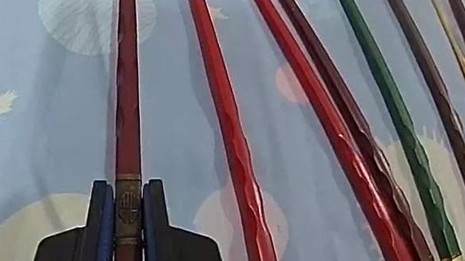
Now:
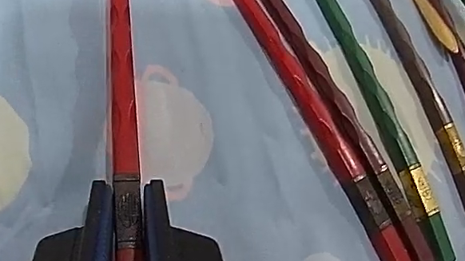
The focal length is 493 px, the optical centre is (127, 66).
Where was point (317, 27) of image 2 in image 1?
[381, 121]
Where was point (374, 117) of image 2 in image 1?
[425, 208]
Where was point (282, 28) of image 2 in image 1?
[351, 125]
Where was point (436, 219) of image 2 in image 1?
out of view
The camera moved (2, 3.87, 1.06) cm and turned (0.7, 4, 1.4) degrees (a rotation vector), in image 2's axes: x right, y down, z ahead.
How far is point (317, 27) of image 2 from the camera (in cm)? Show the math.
Same point in image 1: (381, 121)
Lens distortion: too large to triangulate
Estimated depth ≈ 18.6 cm
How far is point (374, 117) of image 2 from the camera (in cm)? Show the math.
Same point in image 1: (425, 208)
Lens distortion: too large to triangulate
Estimated depth ≈ 16.7 cm
